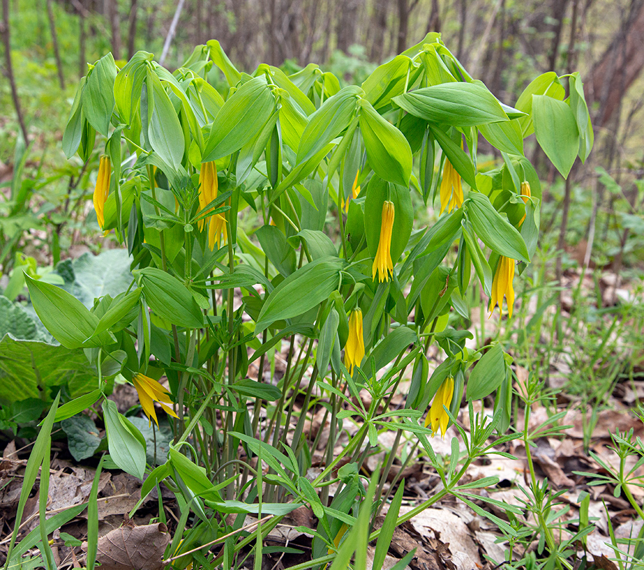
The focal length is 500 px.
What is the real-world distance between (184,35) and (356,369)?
896 centimetres

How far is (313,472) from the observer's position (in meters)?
1.26

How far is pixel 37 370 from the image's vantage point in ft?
3.72

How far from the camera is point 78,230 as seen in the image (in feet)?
7.86

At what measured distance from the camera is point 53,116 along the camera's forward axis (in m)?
4.27

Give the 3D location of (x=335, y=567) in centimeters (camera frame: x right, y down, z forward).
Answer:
(2, 35, 61)

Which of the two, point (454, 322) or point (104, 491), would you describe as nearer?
point (104, 491)

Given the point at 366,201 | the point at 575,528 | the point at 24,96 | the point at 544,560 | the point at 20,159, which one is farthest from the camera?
the point at 24,96

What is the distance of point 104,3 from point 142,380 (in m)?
8.38

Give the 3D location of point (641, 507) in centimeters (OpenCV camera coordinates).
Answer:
(95, 66, 149)

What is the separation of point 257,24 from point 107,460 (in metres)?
7.02

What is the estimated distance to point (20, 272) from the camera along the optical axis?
143 centimetres

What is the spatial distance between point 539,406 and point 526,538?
0.80 m

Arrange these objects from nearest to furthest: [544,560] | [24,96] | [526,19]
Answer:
[544,560], [24,96], [526,19]

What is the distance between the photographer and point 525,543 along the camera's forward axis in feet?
3.77

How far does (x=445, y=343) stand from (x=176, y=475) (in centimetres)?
48

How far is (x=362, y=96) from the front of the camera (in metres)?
0.68

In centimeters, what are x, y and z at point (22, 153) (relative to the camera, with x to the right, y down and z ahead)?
(-109, -48, 182)

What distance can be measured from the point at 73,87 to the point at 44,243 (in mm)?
3746

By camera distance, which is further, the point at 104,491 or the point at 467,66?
the point at 467,66

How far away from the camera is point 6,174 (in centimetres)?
289

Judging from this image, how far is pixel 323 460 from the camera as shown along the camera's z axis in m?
1.26

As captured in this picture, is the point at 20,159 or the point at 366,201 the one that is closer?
the point at 366,201
